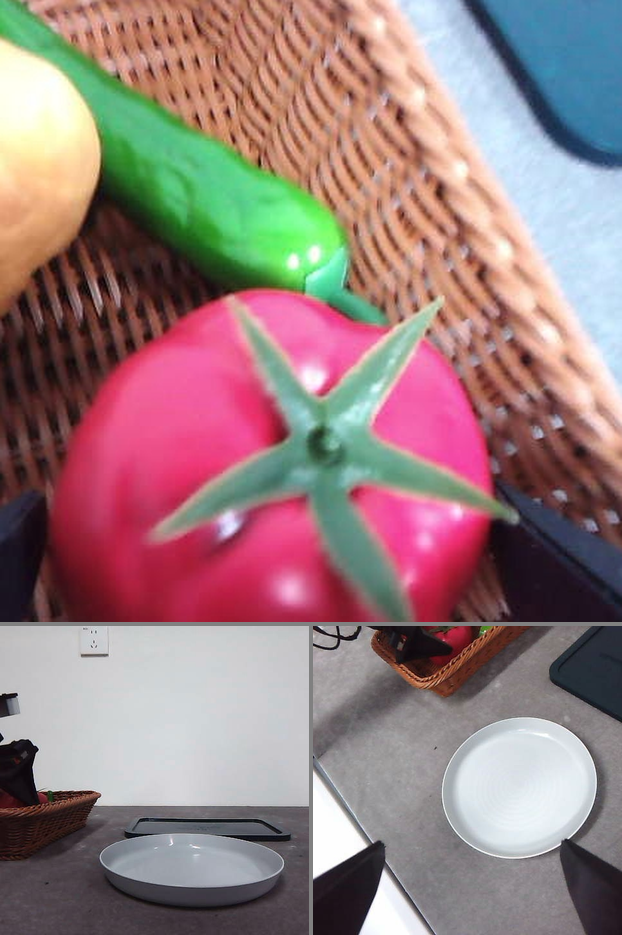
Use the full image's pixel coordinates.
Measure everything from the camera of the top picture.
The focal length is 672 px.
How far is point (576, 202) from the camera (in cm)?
22.2
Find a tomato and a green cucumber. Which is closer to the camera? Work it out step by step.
Tomato: pixel (267, 507), depth ≈ 9.9 cm
Green cucumber: pixel (185, 189), depth ≈ 17.5 cm
Depths: 9.9 < 17.5
Closer to the camera: tomato
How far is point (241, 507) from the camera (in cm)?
9.8
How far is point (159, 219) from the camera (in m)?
0.180
